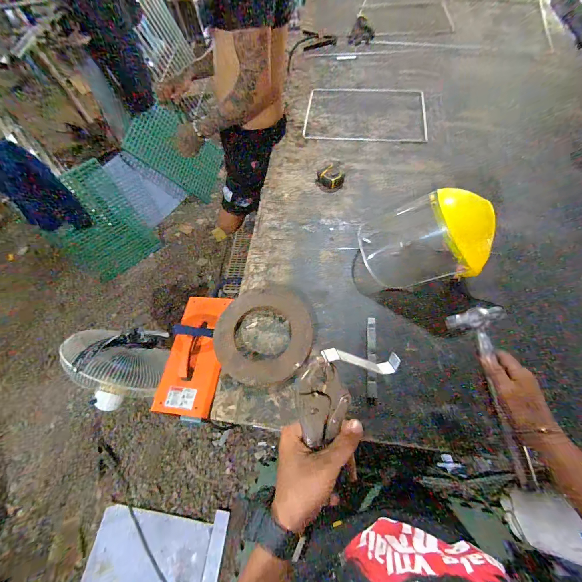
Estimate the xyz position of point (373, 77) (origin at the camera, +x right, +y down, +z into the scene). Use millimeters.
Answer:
(344, -892, 1190)

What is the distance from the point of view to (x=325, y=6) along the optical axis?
144.1cm

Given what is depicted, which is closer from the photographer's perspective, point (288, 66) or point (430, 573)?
point (430, 573)

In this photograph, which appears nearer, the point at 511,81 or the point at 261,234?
the point at 261,234

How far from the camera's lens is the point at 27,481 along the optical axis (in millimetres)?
1282

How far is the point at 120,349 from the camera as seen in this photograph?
3.631ft

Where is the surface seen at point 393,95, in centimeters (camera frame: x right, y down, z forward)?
(40.3, -77.0, 112.1)

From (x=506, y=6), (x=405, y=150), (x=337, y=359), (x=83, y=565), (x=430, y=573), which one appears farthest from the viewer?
(x=506, y=6)

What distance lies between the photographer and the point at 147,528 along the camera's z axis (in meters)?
1.209

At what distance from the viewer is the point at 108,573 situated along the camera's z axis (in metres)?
1.140

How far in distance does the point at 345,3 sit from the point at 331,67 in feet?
1.859

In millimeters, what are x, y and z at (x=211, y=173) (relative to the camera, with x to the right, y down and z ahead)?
(-507, -744, 1808)

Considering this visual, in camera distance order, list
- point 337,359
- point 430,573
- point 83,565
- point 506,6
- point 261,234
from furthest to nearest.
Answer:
point 506,6 > point 83,565 > point 261,234 > point 430,573 > point 337,359

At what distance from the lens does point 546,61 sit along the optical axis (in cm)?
126.6

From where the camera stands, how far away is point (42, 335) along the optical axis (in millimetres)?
1481

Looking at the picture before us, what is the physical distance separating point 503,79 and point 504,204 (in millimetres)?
1010

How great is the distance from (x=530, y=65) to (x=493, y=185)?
2.851 feet

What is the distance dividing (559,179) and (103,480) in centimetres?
210.9

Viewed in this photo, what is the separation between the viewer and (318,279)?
2.553 feet

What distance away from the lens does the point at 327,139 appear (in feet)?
3.411

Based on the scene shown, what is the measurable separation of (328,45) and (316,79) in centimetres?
23.4

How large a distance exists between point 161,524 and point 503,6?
2938mm

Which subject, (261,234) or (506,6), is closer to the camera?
(261,234)
